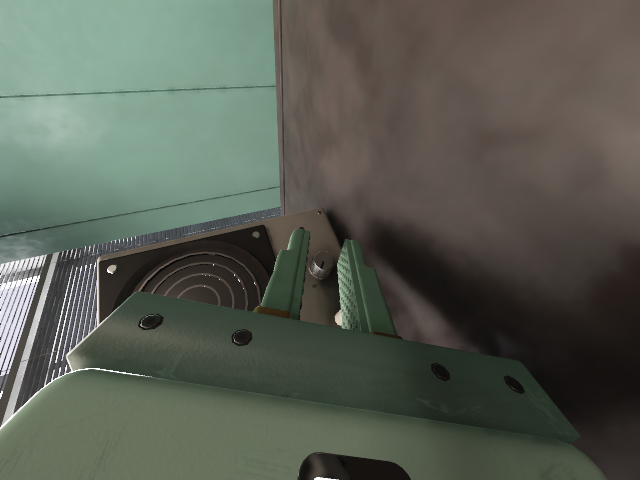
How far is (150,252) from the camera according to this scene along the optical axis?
6.37 inches

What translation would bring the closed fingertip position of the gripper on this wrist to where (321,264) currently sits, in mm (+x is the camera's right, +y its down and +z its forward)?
(-2, 12, 14)

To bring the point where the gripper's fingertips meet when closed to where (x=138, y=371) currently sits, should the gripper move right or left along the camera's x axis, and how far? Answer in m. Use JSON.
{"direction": "left", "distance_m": 0.038}

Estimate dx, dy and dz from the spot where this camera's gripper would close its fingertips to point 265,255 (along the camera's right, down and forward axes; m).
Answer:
(-0.043, 0.006, 0.023)

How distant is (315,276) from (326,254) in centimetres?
1.9

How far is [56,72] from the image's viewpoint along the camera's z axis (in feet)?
1.972

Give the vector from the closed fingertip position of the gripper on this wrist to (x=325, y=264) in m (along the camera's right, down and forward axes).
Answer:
(0.001, 0.012, 0.015)

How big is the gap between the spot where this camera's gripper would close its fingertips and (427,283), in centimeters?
6.4

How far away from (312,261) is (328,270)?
14 millimetres

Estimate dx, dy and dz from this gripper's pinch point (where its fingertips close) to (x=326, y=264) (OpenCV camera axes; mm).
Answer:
(2, 12, 15)

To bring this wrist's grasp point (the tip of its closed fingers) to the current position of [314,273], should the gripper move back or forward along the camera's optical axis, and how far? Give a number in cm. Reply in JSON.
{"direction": "forward", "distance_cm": 2.3}

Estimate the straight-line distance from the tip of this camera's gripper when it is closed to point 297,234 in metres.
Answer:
0.023

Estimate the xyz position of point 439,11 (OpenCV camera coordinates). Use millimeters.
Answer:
(40, -77, 80)

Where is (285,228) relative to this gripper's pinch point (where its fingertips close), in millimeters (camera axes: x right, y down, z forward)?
(-31, -15, 43)

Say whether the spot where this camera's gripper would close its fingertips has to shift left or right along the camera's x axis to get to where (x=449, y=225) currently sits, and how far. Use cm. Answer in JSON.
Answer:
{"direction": "right", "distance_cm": 5.0}

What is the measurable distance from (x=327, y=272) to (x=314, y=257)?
0.014m

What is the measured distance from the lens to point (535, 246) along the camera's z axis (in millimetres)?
71

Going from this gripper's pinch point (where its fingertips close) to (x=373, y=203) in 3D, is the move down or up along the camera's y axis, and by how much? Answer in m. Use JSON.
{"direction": "up", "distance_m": 0.027}

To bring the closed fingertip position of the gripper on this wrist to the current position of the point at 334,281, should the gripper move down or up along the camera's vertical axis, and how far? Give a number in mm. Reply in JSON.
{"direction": "down", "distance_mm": 27}

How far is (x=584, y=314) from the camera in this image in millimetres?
64
